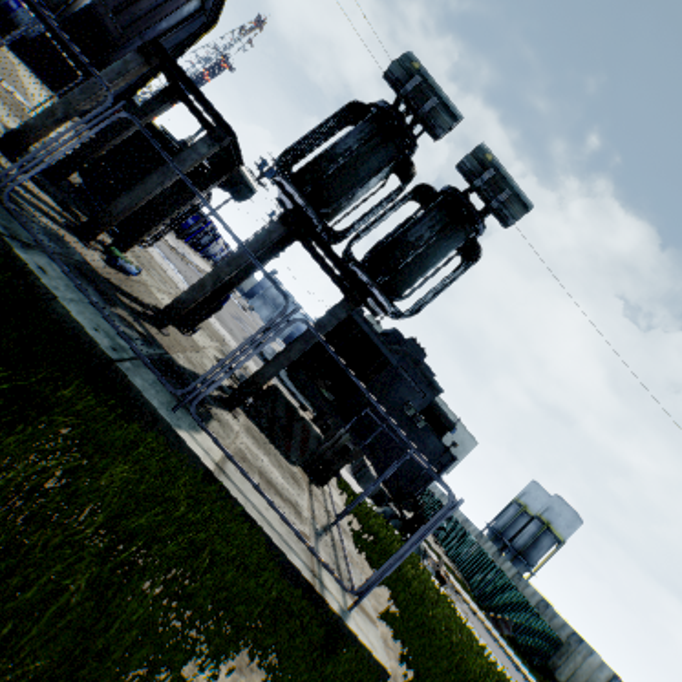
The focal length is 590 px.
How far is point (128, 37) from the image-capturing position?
1379 inches

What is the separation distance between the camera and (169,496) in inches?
229

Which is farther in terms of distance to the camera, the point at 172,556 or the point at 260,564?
the point at 260,564

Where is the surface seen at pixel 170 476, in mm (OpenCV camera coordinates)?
(-1604, 1279, 6074)

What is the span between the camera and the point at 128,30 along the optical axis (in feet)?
113

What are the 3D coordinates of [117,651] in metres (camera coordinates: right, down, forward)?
(-1.24, 1.76, 3.70)

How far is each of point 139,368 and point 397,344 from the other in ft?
131

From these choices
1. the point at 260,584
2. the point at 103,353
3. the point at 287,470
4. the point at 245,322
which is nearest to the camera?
the point at 260,584

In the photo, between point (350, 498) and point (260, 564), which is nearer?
point (260, 564)

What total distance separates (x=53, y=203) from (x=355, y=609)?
31.2ft

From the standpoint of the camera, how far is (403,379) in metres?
39.1

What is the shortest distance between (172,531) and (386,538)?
12.7m

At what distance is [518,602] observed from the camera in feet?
124

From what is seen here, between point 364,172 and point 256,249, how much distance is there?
2.82 m

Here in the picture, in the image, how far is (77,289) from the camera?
8854 millimetres

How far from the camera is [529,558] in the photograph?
203ft

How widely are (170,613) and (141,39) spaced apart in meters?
39.3

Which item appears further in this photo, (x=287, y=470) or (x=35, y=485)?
(x=287, y=470)

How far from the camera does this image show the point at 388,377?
3905 cm

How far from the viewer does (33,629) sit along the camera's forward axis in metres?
3.25

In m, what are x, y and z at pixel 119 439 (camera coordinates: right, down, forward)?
(-2.13, 0.93, 6.19)

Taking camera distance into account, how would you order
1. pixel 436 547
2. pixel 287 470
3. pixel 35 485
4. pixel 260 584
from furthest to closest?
pixel 436 547 → pixel 287 470 → pixel 260 584 → pixel 35 485

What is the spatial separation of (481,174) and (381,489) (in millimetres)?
16143
